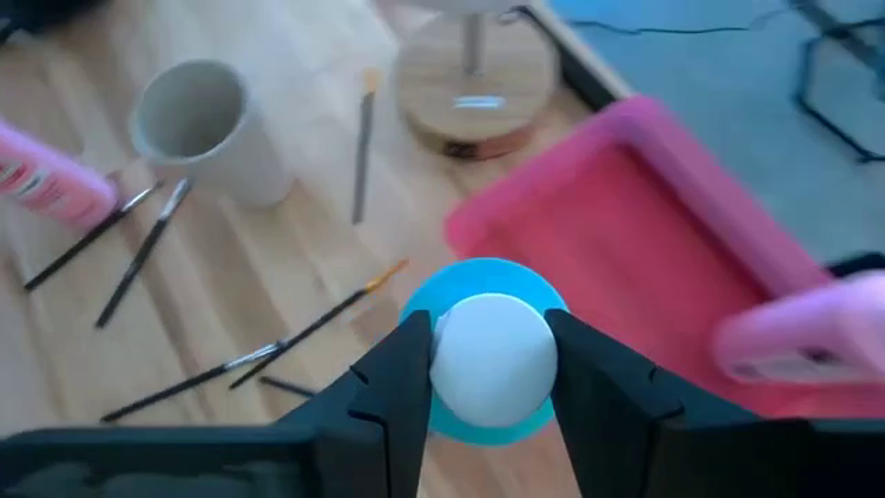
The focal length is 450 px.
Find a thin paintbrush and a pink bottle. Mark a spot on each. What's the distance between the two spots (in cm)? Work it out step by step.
Thin paintbrush: at (379, 281), depth ≈ 36.7 cm
Pink bottle: at (53, 186), depth ≈ 34.5 cm
Gap across the image ≈ 26.2 cm
Depth gap = 36.7 - 34.5 = 2.2 cm
Total distance = sqrt(gap across the image^2 + depth gap^2) = sqrt(26.2^2 + 2.2^2) = 26.3 cm
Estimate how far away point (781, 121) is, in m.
1.340
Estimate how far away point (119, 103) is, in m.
0.441
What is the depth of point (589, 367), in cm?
7.6
